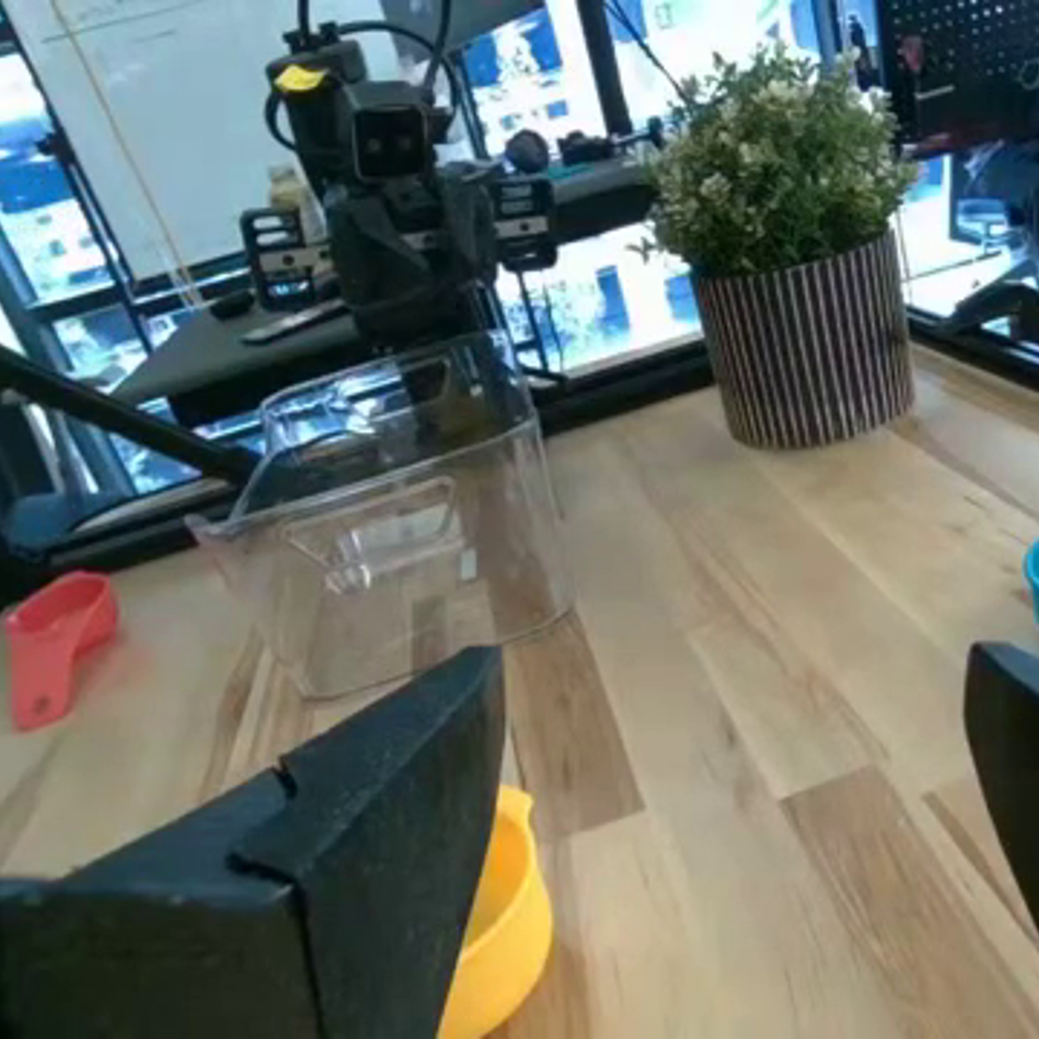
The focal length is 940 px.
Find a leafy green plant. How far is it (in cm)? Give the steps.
Pixel: (786, 183)
Endpoints: (657, 187), (892, 128)
Size in the image = √((892 − 657)² + (187 − 128)²) = 242 px
True size ≈ 14.0 cm
Distance from the camera = focal length × true size ÷ size in the image = 940 × 14.0 ÷ 242 = 54.4 cm
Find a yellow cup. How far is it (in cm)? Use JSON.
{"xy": [509, 922], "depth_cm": 26.5}
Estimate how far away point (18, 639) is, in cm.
56.5
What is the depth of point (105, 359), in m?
3.47
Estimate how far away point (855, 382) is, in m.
0.58
